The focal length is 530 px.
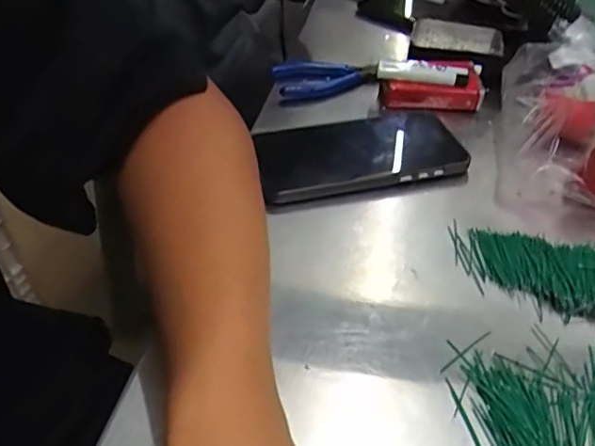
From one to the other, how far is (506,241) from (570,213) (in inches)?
3.19

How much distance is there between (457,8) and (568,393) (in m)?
0.525

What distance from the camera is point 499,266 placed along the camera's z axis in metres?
0.341

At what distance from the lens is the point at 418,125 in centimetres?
45.4

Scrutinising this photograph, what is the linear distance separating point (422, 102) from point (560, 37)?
0.155 meters

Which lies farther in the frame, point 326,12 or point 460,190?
point 326,12

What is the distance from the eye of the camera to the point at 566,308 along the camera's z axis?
314mm

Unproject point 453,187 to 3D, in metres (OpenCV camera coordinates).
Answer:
(0.122, -0.028, 0.410)

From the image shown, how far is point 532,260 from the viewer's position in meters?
0.341

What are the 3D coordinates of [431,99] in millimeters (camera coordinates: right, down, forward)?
(121, -112, 476)

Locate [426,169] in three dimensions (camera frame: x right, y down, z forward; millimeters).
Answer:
(97, -40, 397)

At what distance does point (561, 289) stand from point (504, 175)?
0.116 metres

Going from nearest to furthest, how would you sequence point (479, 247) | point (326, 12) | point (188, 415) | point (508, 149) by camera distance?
point (188, 415) < point (479, 247) < point (508, 149) < point (326, 12)

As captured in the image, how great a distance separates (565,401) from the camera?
27.1 centimetres

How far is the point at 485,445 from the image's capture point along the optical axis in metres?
0.255

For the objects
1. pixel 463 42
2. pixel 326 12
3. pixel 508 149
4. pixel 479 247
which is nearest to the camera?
pixel 479 247

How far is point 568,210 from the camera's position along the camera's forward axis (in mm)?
396

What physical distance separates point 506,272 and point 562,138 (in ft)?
0.440

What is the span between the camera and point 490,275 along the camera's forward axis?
0.338 metres

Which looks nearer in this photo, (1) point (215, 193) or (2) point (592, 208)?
(1) point (215, 193)

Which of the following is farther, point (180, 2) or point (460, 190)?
point (180, 2)

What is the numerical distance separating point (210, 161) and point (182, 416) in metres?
0.154

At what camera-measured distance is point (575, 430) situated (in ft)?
0.857
